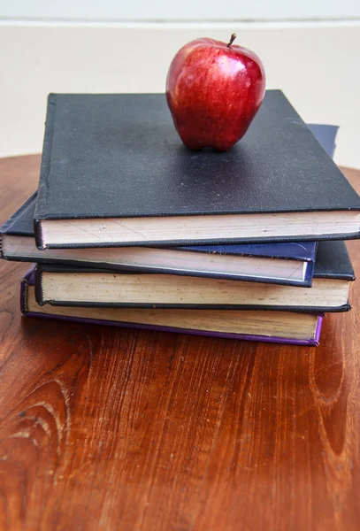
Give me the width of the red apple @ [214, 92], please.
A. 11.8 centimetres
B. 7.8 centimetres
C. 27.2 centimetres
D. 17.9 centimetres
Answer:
B. 7.8 centimetres
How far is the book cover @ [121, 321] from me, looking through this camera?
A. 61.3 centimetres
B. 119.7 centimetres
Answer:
A. 61.3 centimetres
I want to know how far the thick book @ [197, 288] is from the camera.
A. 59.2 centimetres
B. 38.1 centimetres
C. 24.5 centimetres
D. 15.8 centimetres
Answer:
A. 59.2 centimetres
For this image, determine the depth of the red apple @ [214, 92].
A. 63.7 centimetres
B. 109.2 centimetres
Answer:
A. 63.7 centimetres
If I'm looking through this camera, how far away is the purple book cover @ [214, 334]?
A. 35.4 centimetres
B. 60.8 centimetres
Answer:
B. 60.8 centimetres
